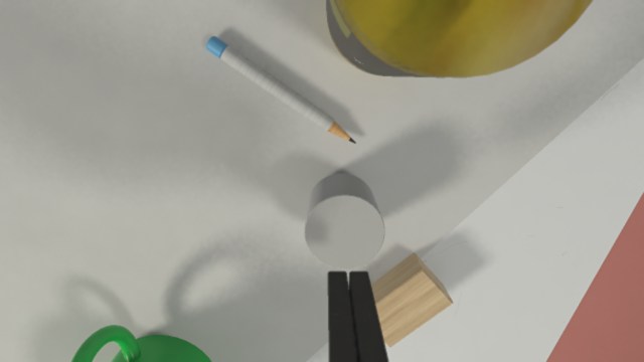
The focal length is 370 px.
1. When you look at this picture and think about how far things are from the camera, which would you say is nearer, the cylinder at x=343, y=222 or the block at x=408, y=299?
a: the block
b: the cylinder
b
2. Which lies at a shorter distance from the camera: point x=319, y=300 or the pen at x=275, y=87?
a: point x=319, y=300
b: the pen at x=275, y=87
b
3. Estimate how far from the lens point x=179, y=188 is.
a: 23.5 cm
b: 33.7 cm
a
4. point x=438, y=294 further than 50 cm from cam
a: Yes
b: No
b
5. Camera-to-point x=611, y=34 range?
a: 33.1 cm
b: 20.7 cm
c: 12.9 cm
b
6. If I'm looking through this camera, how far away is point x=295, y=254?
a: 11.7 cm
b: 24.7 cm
b
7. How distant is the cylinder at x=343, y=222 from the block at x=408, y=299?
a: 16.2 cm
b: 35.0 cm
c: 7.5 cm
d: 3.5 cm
c
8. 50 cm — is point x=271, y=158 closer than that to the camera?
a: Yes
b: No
a
